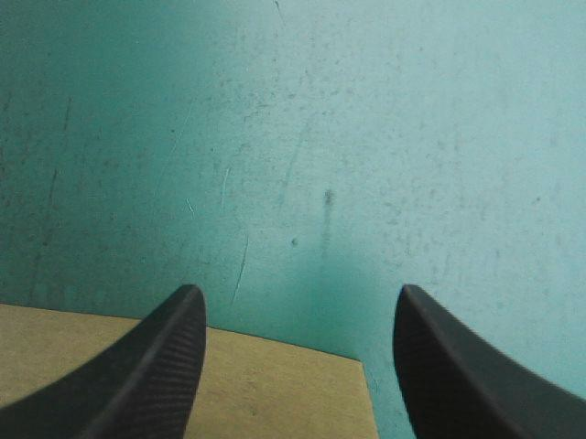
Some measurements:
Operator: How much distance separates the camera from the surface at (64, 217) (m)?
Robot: 0.318 metres
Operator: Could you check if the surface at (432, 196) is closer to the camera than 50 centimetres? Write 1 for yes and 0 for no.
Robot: 1
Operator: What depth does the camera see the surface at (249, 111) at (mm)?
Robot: 316 millimetres
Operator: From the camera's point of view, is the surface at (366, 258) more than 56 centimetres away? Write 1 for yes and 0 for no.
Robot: 0
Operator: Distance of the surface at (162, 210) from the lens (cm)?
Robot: 31.2 centimetres
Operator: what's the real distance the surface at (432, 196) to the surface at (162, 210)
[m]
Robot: 0.182 metres
